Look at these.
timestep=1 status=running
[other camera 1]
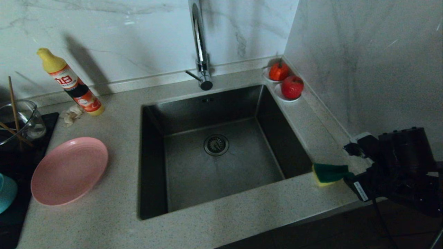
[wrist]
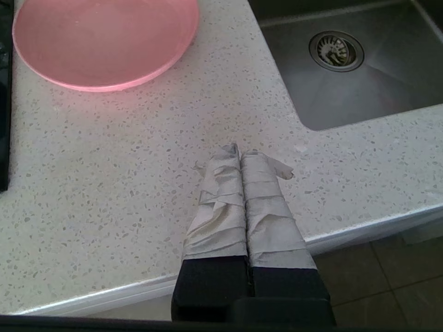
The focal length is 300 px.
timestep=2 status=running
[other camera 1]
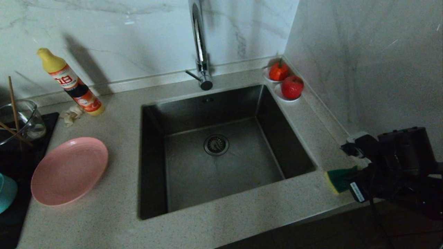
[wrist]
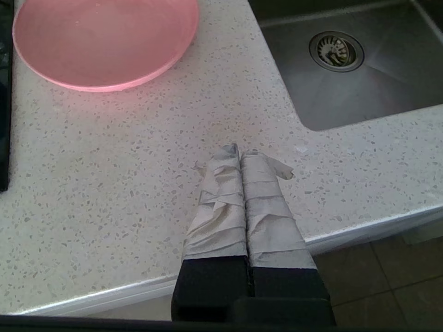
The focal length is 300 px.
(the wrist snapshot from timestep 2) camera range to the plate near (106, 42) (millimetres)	338
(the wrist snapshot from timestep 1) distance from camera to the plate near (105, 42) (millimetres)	338
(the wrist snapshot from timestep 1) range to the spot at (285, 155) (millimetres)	299
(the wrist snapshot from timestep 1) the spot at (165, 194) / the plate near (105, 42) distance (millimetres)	198
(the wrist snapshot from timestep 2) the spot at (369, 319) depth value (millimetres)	992
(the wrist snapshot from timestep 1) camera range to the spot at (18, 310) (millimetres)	222
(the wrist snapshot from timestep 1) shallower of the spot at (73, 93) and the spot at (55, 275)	spot at (55, 275)
